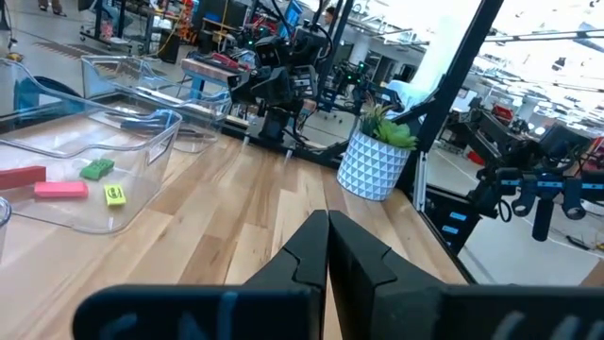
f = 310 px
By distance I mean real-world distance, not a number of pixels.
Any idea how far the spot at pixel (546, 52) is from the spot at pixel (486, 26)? 422.8 centimetres
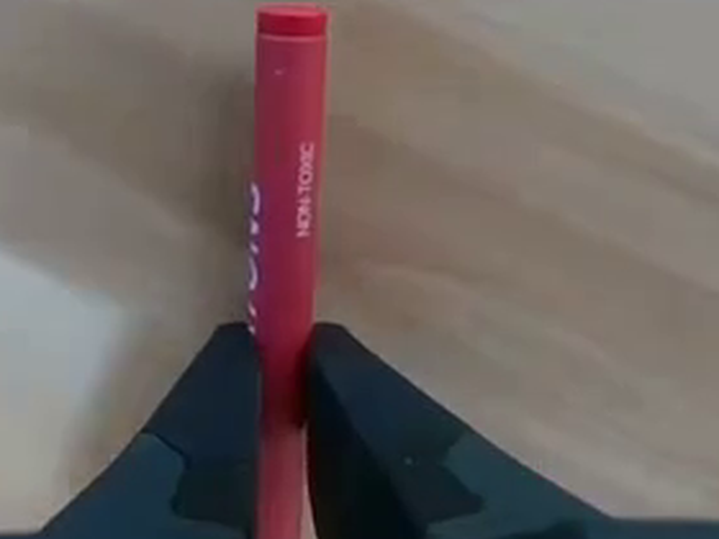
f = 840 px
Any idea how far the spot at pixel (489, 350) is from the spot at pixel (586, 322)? 1.3 centimetres
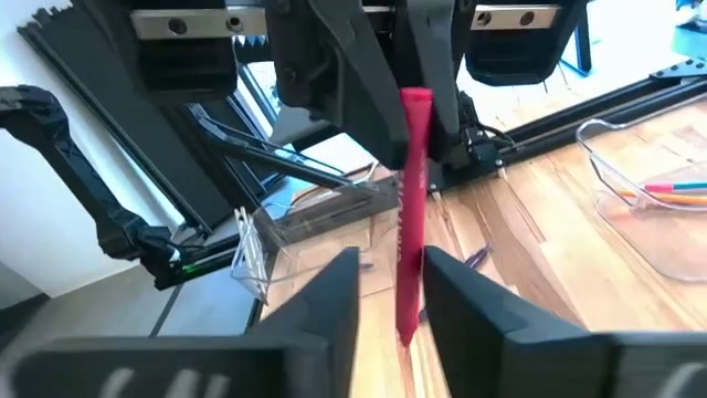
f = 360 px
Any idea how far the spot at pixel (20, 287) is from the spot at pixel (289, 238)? 392.2 centimetres
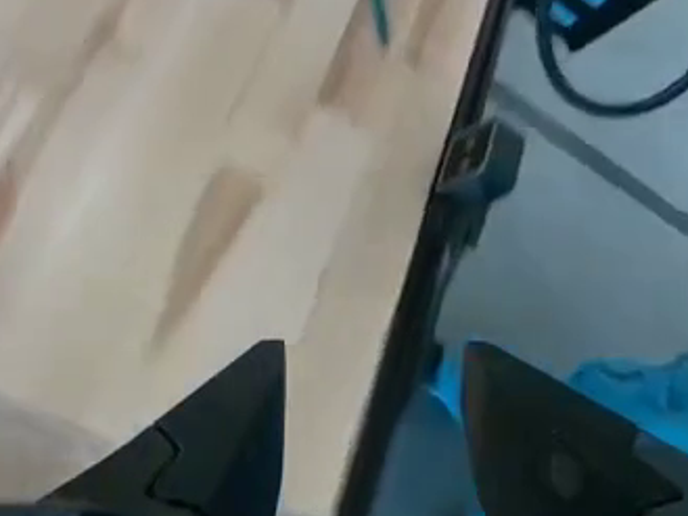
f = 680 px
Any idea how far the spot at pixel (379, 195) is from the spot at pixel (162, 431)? 36.7 centimetres
